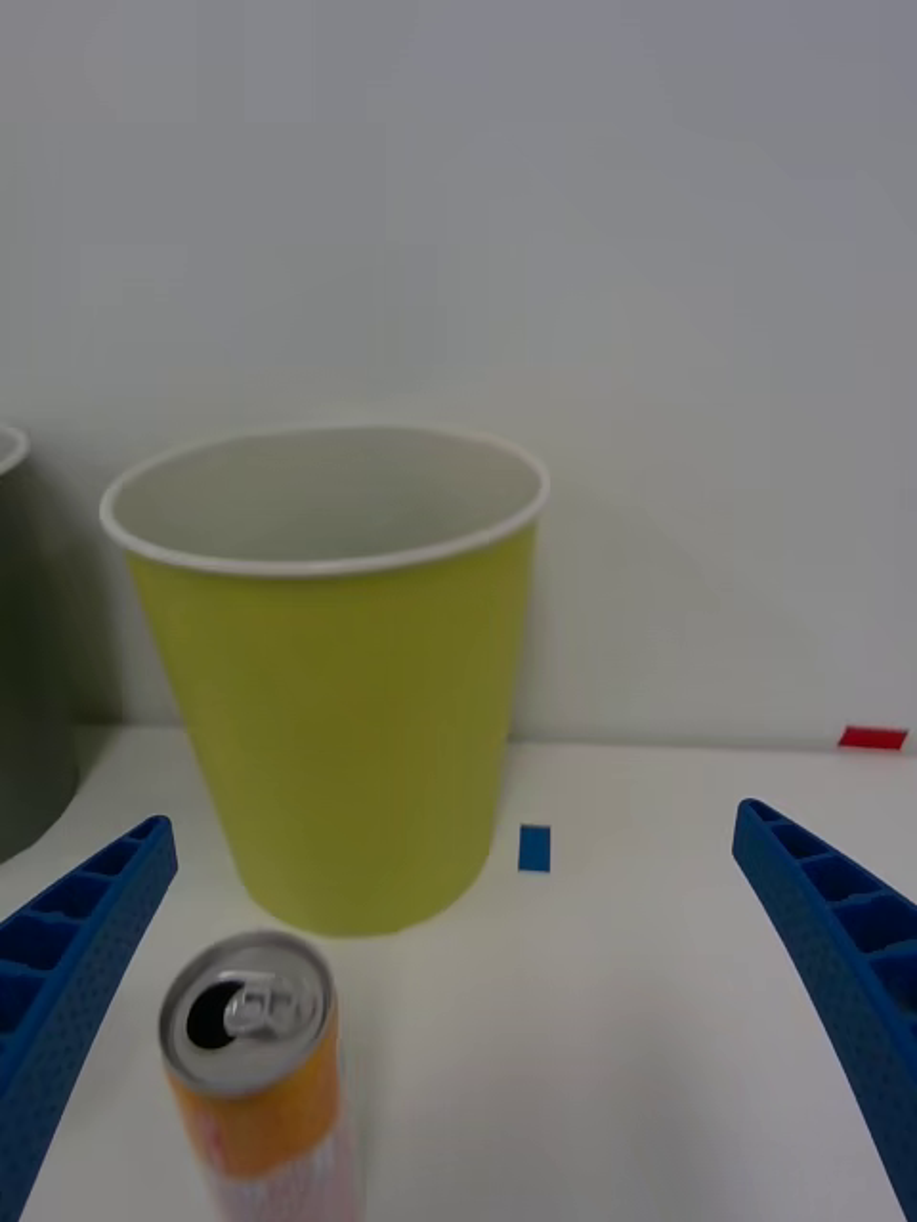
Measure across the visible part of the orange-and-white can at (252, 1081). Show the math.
Actual span ≈ 4.8 cm
Edge pixels: (175, 1090), (339, 1073)
Span in the image = sqrt((339 - 175)^2 + (1090 - 1073)^2) = 165 px
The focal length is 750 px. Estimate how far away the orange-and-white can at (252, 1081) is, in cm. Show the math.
Depth = focal length * actual span / span in the image = 750 * 4.8 / 165 = 21.8 cm
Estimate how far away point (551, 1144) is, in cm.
30.9
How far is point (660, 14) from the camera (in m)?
0.341
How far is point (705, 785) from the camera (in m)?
0.502
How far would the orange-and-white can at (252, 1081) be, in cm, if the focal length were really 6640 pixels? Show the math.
Depth = focal length * actual span / span in the image = 6640 * 4.8 / 165 = 193.2 cm
